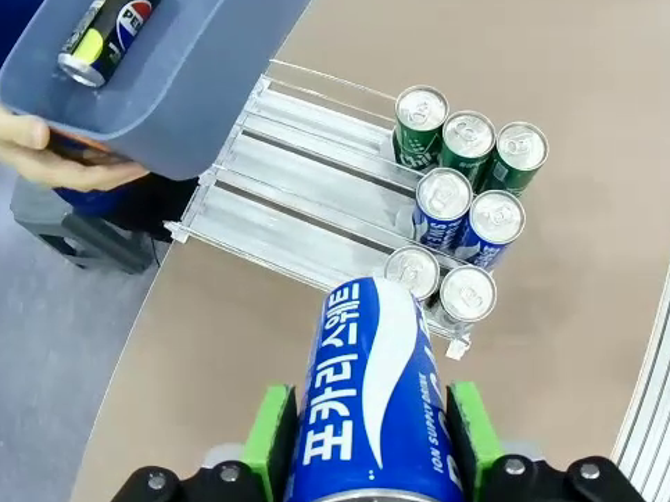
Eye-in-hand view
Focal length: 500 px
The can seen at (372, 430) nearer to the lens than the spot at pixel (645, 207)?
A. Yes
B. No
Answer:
A
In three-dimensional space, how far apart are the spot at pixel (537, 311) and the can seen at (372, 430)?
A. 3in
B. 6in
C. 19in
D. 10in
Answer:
C
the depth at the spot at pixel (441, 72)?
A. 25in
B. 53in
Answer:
A
